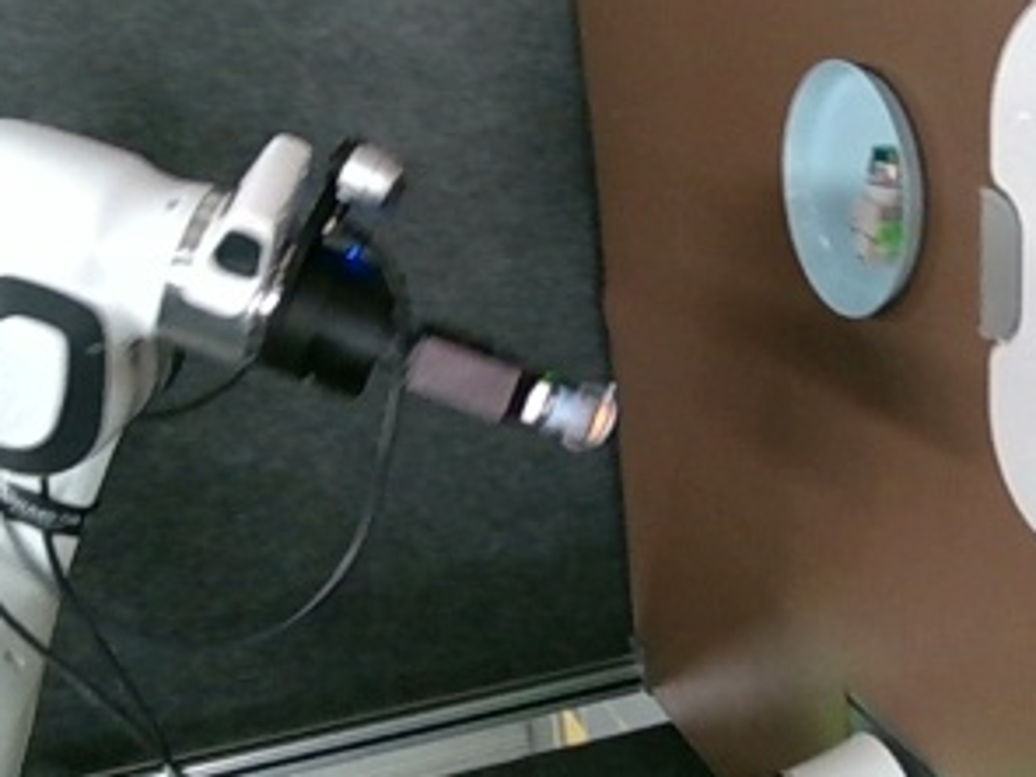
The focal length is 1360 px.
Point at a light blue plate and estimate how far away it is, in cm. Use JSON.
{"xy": [848, 117], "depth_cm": 95.9}
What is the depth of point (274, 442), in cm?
160.8
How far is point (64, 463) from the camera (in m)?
0.588
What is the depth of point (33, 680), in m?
0.668
